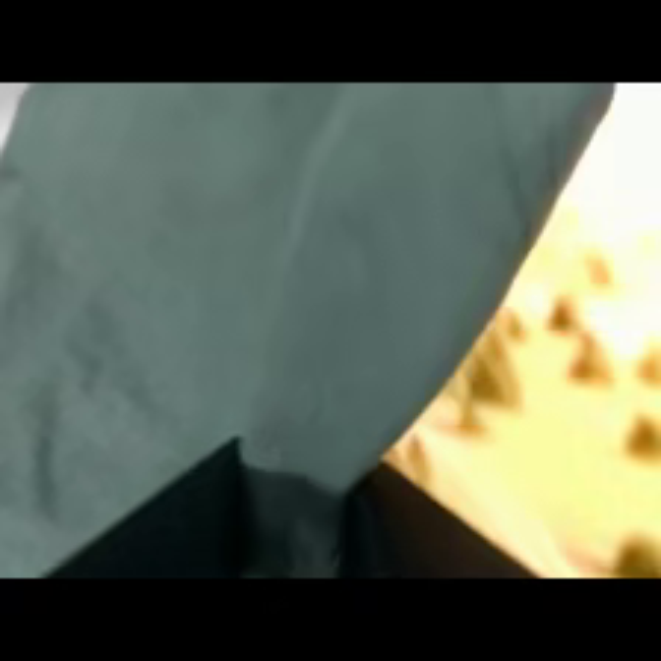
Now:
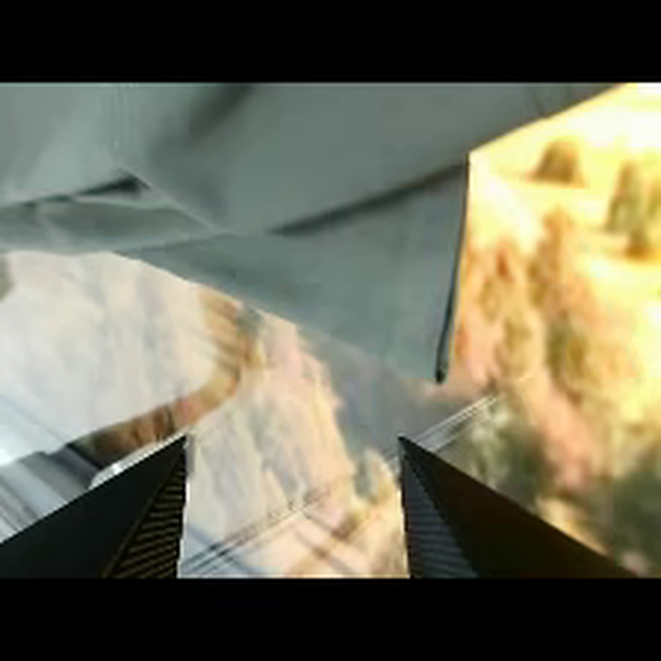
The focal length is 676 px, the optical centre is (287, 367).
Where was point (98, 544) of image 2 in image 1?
on the gripper
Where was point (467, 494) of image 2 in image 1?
on the gripper
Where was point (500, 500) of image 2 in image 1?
on the gripper
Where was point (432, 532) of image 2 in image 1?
on the gripper
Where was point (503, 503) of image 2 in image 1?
on the gripper
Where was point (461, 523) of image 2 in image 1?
on the gripper
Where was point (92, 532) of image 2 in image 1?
on the gripper
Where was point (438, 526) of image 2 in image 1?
on the gripper
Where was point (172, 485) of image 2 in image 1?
on the gripper
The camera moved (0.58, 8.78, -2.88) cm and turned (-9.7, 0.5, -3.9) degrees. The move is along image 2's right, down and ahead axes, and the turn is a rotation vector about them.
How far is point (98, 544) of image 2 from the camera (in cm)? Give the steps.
Same point in image 1: it moves with the camera, so can't triangulate
Depth by eye ≈ 13.4 cm
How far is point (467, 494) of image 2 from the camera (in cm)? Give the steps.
Same point in image 1: it moves with the camera, so can't triangulate
Depth by eye ≈ 15.7 cm
